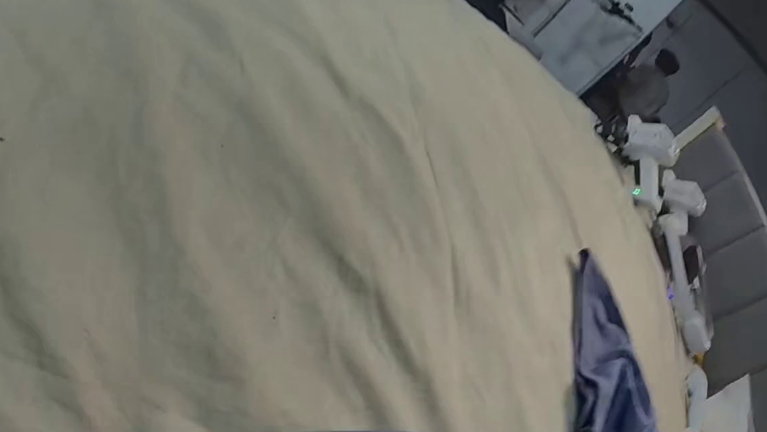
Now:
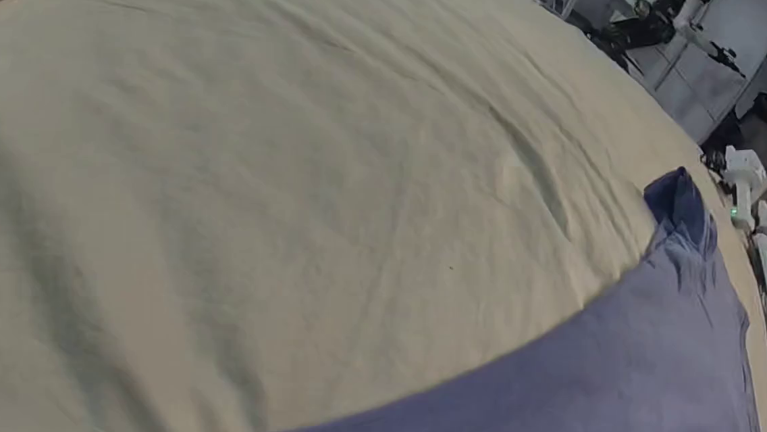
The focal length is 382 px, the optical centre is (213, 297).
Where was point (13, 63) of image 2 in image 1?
out of view
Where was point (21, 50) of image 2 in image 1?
out of view
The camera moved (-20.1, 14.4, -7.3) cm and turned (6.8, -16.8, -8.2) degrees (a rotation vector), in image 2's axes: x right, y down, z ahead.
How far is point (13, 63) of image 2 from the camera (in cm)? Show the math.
Match in image 1: out of view, so can't triangulate
Estimated depth ≈ 19.0 cm
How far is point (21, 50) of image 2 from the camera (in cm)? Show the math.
Match in image 1: out of view, so can't triangulate
Estimated depth ≈ 19.8 cm
